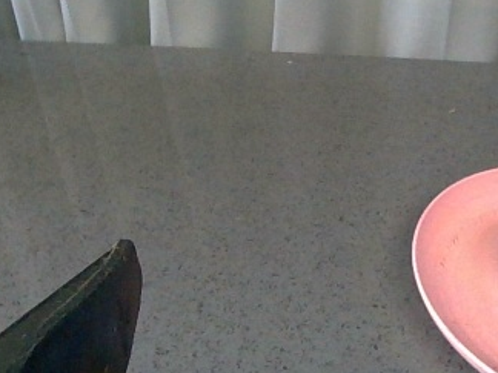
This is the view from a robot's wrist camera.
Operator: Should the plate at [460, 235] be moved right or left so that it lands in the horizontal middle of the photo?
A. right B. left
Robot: B
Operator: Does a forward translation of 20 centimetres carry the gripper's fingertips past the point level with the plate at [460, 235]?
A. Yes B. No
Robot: B
